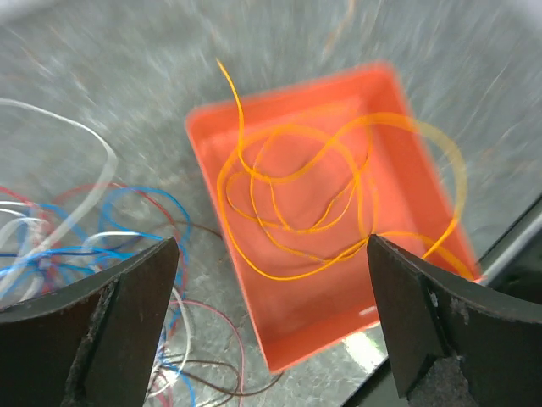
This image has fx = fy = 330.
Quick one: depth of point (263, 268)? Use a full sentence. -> Point (263, 268) sits 29.8 centimetres from the camera.
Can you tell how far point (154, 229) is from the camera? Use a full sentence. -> Point (154, 229) lies at roughly 29.2 centimetres from the camera.
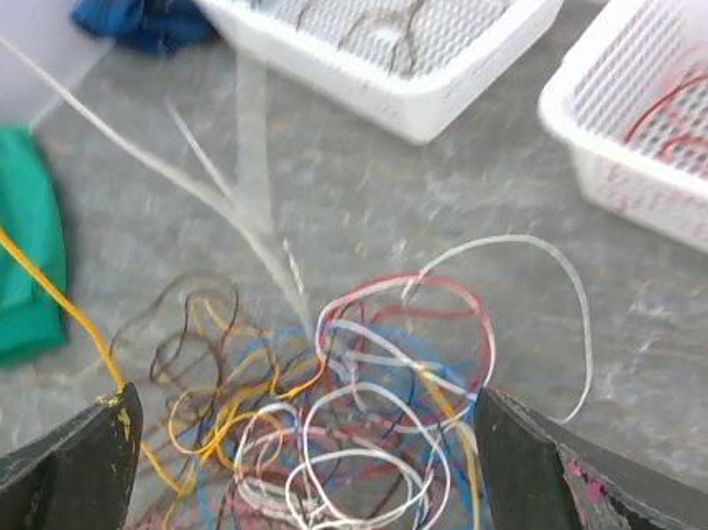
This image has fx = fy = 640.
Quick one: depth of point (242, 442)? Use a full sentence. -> Point (242, 442) sits 44.5 centimetres from the camera.
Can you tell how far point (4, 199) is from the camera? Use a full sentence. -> Point (4, 199) lies at roughly 57.4 centimetres from the camera.
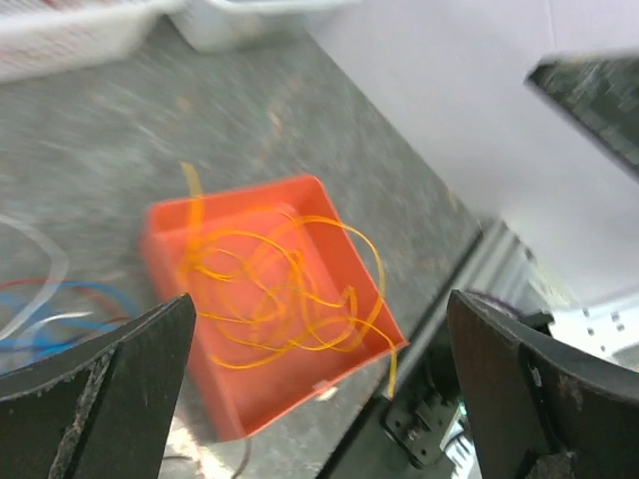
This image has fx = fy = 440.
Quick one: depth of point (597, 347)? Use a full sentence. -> Point (597, 347) sits 39.2 centimetres from the camera.
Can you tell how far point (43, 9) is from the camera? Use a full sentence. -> Point (43, 9) lies at roughly 46.3 centimetres from the camera.
